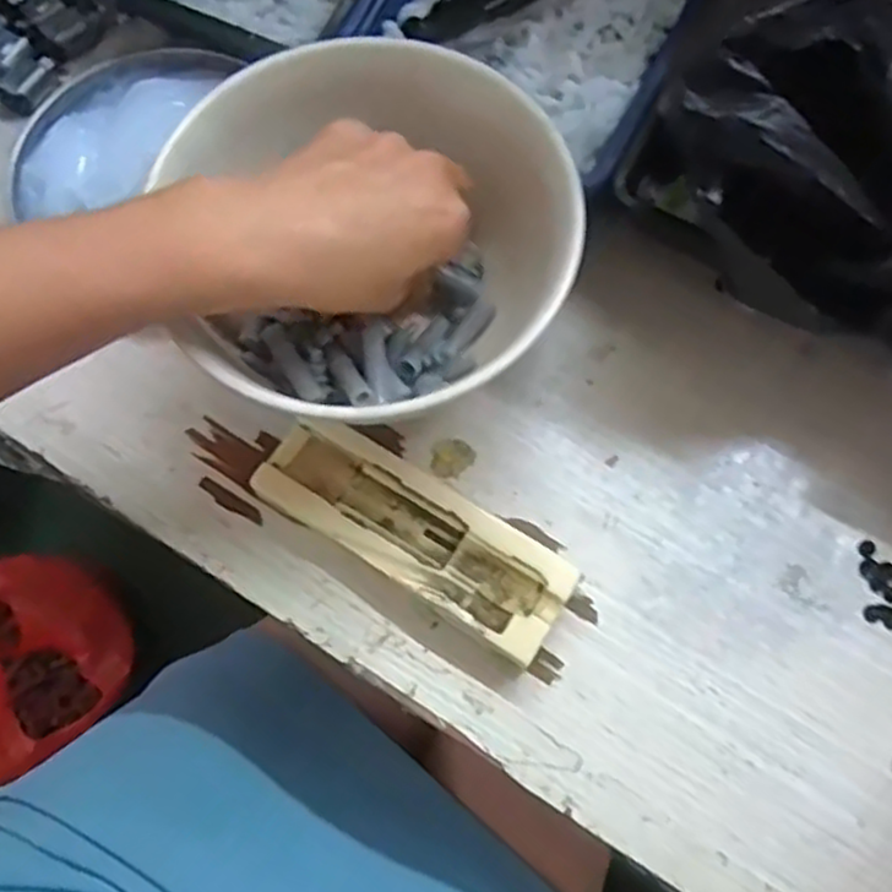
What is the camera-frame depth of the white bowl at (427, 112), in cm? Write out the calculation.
Edges: (145, 186), (581, 186)
Actual size across the view ≈ 18.1 cm
Apparent size = 581 - 145 = 436 px
Focal length ≈ 840 px
Depth = focal length · actual size / apparent size = 840 · 18.1 / 436 = 34.9 cm
